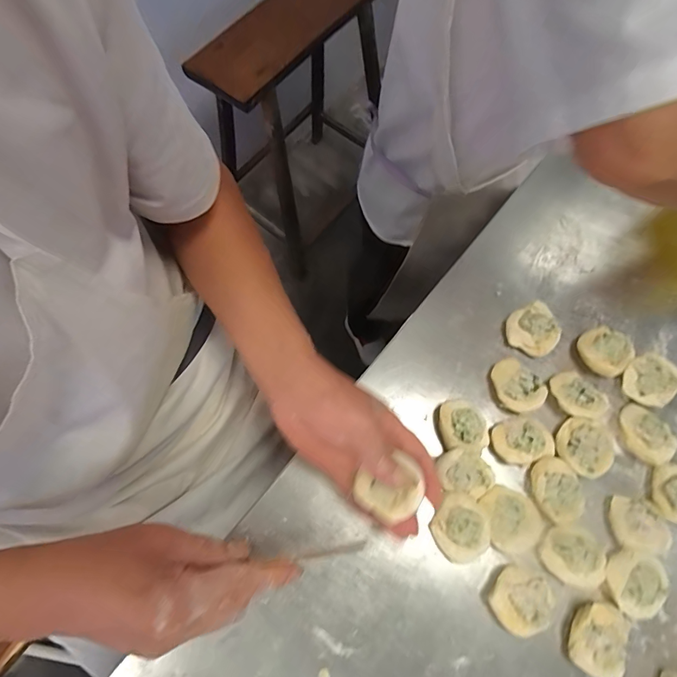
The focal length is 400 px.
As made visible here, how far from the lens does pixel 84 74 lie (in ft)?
0.64

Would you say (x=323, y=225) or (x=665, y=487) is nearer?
(x=665, y=487)

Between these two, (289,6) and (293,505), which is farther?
(289,6)

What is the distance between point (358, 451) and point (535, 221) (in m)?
0.40

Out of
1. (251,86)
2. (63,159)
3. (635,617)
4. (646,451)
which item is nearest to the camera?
(63,159)

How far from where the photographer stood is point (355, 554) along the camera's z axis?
0.39 m

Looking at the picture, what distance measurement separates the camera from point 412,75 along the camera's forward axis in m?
0.47

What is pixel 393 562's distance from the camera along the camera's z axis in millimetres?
388

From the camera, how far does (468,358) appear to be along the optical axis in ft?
1.49

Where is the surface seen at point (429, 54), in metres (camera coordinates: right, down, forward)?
(0.096, -0.300, 0.425)

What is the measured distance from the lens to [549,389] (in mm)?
428

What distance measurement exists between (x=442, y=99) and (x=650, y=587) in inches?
20.31

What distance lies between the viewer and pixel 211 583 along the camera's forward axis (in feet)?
0.86

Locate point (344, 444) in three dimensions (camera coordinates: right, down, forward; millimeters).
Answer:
(5, 82, 315)

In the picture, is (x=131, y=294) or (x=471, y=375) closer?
(x=131, y=294)

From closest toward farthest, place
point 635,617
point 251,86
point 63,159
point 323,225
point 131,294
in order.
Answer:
point 63,159 < point 131,294 < point 635,617 < point 251,86 < point 323,225

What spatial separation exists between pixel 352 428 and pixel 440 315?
0.728 feet

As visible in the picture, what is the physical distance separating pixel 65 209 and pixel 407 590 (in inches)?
16.06

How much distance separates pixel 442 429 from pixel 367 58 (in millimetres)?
1032

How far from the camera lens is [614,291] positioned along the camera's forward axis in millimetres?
488

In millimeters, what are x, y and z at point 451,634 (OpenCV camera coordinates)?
(102, 267, 363)

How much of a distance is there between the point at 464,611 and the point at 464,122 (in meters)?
0.52

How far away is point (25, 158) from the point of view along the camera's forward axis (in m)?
0.19
